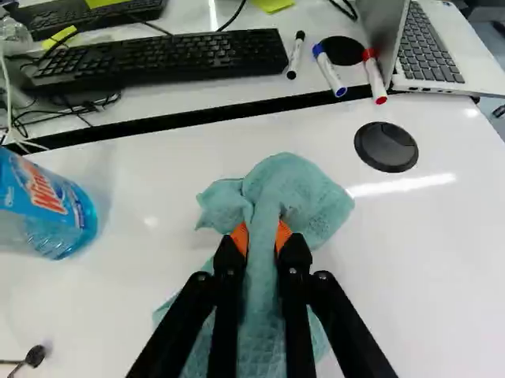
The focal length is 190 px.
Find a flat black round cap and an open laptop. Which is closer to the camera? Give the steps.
Flat black round cap: at (387, 146), depth ≈ 27.1 cm
Open laptop: at (427, 52), depth ≈ 32.6 cm
Compare the depths: 27.1 < 32.6
Closer to the camera: flat black round cap
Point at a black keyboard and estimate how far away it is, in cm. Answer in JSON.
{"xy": [158, 58], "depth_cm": 31.4}
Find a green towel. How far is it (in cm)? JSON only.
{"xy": [295, 184], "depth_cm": 17.8}
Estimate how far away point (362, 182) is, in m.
0.255
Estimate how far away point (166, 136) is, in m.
0.293
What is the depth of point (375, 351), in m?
0.083
